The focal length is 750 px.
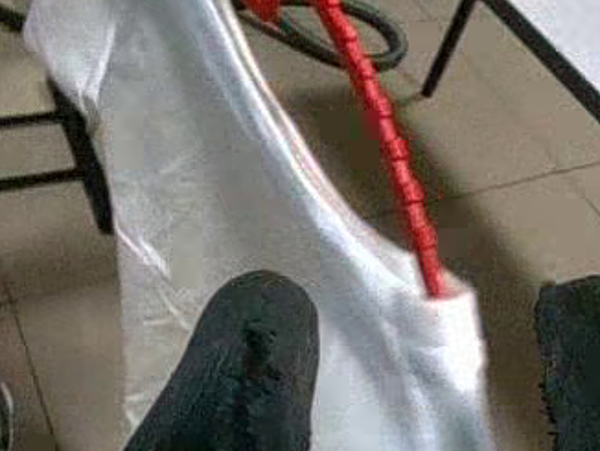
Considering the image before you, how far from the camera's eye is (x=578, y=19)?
0.512m

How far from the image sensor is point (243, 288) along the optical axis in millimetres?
91

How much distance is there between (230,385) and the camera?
0.231ft

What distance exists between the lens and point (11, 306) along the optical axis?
108.5 cm

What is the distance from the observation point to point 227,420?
0.218 ft
